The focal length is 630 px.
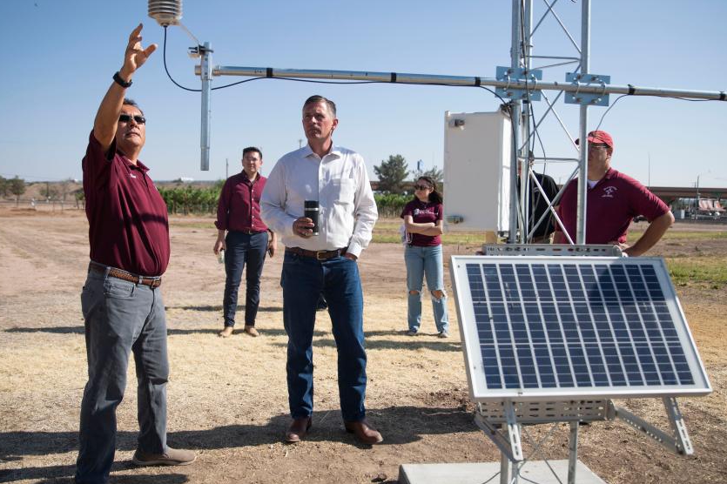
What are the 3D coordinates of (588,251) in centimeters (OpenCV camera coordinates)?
(130, 5, 357)

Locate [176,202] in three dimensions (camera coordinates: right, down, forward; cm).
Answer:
(-1861, -393, 6289)

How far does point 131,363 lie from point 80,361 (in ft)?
1.86

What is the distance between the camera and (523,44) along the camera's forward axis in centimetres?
551

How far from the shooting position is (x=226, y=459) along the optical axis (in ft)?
13.6

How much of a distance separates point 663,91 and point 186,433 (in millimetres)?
5129

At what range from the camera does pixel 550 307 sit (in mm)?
3046

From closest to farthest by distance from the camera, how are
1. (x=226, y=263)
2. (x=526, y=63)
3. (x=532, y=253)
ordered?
(x=532, y=253) → (x=526, y=63) → (x=226, y=263)

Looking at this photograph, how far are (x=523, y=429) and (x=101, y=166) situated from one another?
2976mm

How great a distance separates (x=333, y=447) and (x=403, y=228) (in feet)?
14.0

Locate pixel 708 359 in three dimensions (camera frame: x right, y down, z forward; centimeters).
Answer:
(385, 131, 685)

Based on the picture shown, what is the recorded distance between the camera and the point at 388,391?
574 cm

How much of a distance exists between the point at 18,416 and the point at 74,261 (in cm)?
1339

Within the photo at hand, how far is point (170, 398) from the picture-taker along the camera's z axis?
536cm

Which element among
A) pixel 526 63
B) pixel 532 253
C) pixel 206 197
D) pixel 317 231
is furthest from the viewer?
pixel 206 197

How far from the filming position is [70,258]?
1778 cm

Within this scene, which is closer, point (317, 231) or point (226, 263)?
point (317, 231)

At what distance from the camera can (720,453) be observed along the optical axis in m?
4.34

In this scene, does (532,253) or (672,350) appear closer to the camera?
(672,350)

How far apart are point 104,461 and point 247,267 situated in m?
4.62

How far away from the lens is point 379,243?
2590 cm

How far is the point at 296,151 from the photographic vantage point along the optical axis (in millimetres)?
4579

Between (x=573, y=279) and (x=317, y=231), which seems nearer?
(x=573, y=279)
